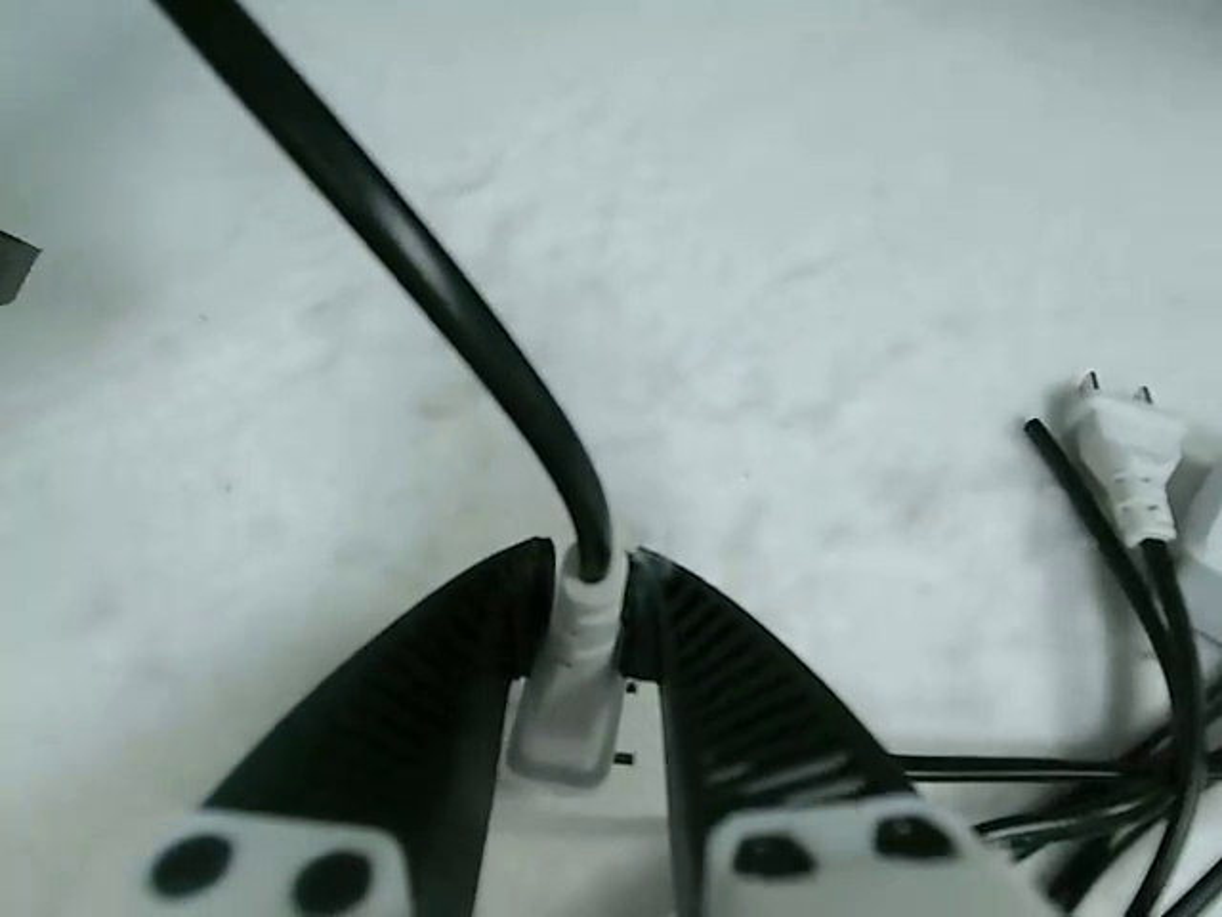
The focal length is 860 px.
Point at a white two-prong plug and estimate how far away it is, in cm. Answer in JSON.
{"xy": [569, 669], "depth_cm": 12.1}
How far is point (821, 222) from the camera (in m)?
0.252
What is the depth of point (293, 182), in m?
0.256
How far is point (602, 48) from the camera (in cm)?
29.9
